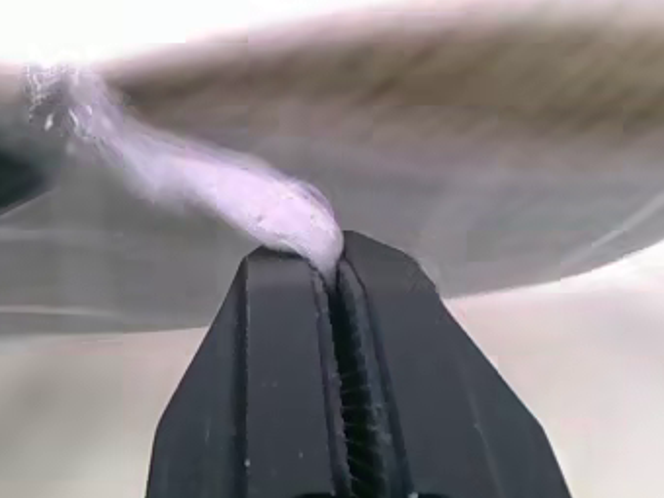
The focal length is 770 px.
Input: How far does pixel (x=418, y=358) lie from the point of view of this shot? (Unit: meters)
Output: 0.070 m
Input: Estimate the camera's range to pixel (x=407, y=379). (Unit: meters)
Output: 0.068 m
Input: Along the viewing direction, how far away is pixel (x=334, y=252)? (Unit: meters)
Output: 0.085 m
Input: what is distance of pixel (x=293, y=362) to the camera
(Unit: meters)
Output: 0.068 m
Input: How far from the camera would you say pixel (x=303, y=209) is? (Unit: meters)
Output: 0.090 m
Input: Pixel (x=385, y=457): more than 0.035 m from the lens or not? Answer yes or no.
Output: Yes
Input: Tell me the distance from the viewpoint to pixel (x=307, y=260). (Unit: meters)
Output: 0.083 m
